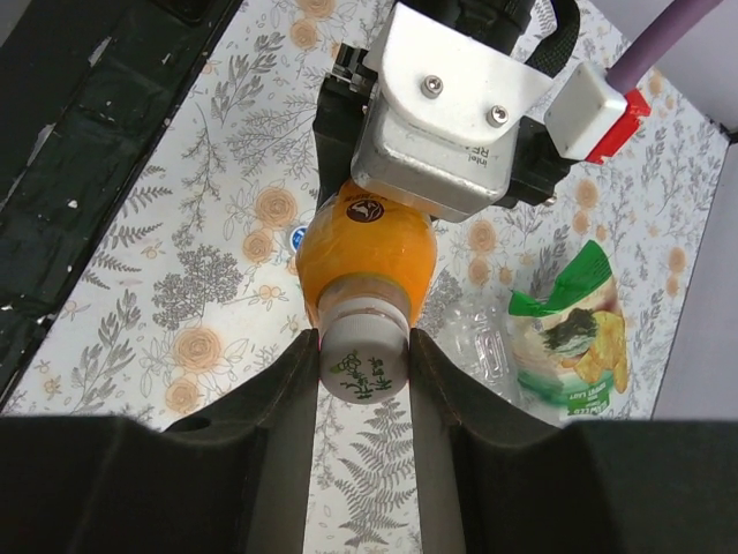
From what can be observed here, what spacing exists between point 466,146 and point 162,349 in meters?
0.346

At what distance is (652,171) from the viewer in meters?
0.647

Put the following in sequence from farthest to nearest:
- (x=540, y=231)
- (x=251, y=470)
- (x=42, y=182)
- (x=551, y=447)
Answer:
(x=540, y=231) → (x=42, y=182) → (x=251, y=470) → (x=551, y=447)

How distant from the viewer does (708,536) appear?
0.029m

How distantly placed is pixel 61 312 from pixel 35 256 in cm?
4.8

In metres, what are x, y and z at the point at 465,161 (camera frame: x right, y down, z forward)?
(0.026, -0.033, 0.122)

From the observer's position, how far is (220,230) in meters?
0.407

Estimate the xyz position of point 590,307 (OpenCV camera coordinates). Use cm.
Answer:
(22.0, 2.5, 44.7)

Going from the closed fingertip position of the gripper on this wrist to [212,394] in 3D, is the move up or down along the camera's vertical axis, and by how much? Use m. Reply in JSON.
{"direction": "down", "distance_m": 0.080}

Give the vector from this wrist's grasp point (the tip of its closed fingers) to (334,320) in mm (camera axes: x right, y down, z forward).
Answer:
(-9, -7, -9)

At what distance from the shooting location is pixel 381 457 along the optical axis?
1.525 feet

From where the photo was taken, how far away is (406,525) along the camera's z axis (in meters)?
0.475

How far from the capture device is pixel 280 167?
0.430 meters

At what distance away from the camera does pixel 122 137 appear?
0.380m

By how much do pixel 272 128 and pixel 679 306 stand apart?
62.8 cm

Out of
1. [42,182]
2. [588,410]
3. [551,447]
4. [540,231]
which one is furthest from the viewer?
[540,231]

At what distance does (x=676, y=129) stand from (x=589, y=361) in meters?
0.453

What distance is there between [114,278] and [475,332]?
366 millimetres

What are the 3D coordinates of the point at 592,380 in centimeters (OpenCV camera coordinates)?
(22.0, 9.7, 44.5)

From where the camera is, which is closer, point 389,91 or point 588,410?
point 389,91

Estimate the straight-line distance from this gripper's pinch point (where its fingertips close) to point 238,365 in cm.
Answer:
29.2

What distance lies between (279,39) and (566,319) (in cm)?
38.3

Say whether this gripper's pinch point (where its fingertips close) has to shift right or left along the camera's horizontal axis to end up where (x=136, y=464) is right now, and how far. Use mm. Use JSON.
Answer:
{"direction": "left", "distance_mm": 19}

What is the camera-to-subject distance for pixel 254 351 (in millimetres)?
417

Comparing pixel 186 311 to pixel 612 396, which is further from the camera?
pixel 612 396

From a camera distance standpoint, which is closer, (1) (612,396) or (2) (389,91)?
(2) (389,91)

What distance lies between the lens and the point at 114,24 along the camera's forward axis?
37.7 centimetres
